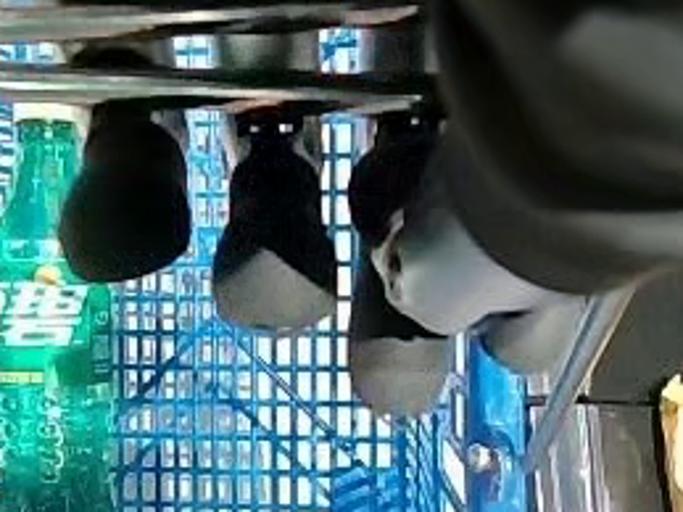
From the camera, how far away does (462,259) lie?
9.2cm

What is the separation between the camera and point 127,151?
0.12 meters

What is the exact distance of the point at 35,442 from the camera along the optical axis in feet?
1.17

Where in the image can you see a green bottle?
(40, 357)

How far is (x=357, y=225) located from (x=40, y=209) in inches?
10.20

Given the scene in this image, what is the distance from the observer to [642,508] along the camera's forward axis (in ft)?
1.90

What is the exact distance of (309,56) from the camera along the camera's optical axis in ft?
0.40

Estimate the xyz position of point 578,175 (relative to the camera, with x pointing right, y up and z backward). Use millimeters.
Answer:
(19, 6, -70)

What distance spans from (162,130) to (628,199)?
0.242 ft

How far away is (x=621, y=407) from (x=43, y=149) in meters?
0.42

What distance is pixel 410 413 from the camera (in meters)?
0.13

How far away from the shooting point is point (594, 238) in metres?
0.08

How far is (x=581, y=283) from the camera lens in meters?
0.09

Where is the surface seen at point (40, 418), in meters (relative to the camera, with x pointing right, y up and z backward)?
(-0.136, -0.073, -0.357)
